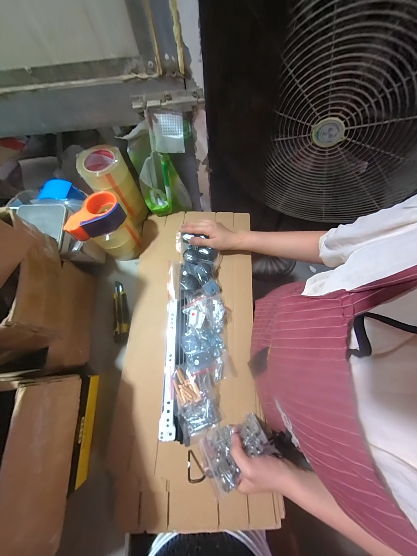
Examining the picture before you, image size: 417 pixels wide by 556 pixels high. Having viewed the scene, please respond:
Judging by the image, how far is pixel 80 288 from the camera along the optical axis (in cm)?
49.7

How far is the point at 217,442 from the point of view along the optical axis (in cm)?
39.2

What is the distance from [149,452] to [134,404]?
0.101 metres

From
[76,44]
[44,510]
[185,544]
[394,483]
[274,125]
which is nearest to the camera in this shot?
[394,483]

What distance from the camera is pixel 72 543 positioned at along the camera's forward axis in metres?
0.423

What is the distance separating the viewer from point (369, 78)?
14.77 inches

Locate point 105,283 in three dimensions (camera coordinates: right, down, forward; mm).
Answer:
(-309, 15, 573)

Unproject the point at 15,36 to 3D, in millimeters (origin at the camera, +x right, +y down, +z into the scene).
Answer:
(-318, -399, 316)

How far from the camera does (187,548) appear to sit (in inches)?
14.70

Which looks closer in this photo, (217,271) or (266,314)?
(266,314)

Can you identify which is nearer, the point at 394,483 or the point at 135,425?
the point at 394,483

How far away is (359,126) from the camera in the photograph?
0.445 metres

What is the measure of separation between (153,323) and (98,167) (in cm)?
46.4

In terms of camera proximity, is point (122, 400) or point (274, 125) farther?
point (274, 125)

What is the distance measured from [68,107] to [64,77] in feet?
0.183

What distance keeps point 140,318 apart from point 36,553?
381 millimetres

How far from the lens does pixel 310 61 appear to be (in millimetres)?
390

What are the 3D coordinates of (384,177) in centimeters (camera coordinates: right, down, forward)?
(47.8, -27.2, 52.0)

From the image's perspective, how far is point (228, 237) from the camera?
52.1 centimetres

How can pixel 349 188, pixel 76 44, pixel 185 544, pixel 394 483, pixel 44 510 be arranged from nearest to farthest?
pixel 394 483 → pixel 44 510 → pixel 76 44 → pixel 185 544 → pixel 349 188

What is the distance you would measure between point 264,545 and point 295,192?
0.974 metres

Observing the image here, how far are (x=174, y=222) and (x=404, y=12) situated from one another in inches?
22.60

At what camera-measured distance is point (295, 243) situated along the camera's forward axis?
477 millimetres
